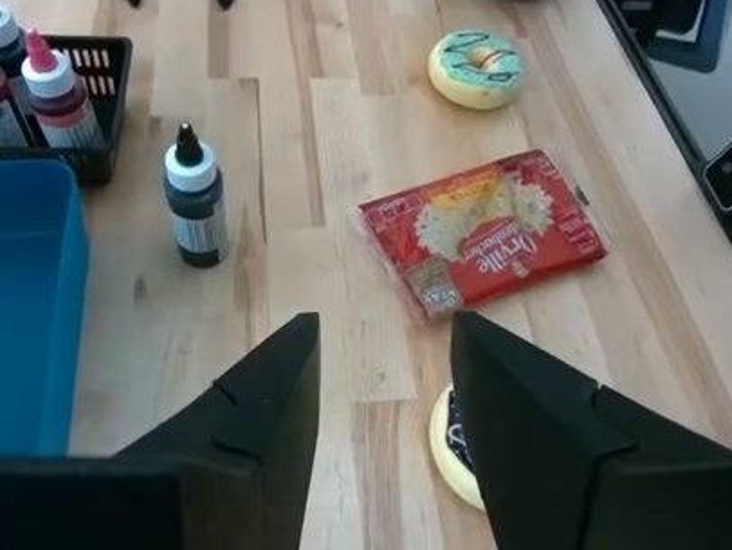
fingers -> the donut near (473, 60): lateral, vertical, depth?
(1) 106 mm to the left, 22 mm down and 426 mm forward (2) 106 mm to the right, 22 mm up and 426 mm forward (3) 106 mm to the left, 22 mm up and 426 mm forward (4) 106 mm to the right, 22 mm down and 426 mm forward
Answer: 2
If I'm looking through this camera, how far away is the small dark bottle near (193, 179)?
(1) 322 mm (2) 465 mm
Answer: 1
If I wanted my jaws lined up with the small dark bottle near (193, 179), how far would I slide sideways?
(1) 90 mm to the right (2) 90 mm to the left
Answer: 2
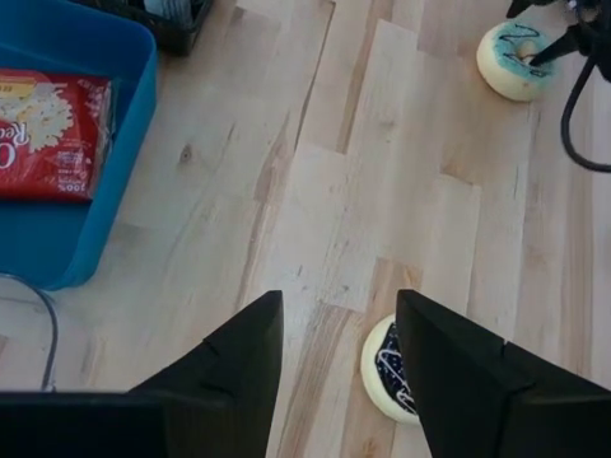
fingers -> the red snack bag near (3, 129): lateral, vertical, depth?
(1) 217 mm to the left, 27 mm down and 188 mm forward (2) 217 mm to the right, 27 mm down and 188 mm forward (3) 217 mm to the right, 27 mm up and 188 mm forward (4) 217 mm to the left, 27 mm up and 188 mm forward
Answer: 4
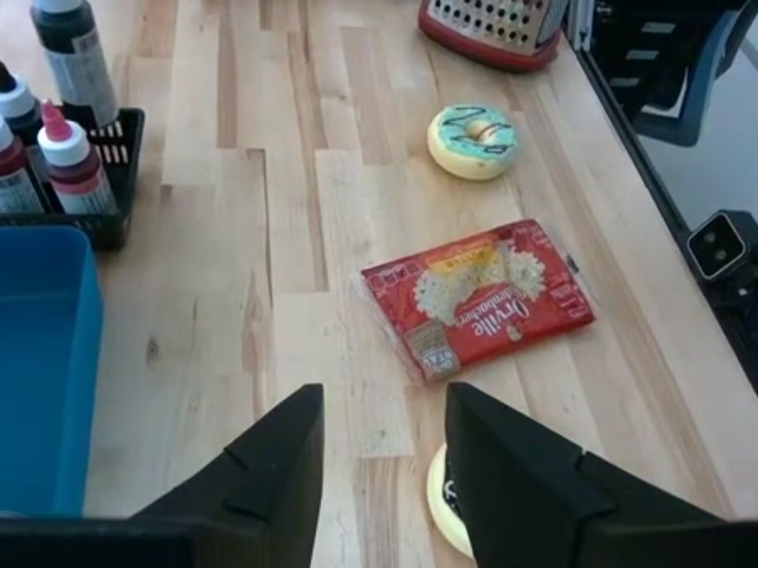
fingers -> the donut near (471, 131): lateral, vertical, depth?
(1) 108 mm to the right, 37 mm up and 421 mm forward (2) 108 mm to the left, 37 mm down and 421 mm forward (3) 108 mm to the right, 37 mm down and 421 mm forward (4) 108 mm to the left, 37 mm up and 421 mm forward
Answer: 1
